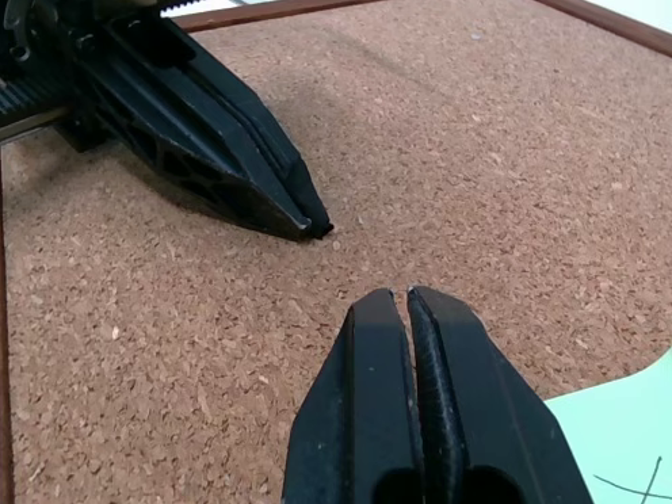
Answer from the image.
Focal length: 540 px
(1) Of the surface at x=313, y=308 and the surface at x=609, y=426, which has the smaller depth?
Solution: Closer: the surface at x=609, y=426
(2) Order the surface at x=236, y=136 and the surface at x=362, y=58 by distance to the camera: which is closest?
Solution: That would be the surface at x=236, y=136.
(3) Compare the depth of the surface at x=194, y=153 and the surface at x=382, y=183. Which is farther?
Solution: The farther one is the surface at x=382, y=183.
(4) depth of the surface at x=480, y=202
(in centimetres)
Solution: About 15.0 cm.
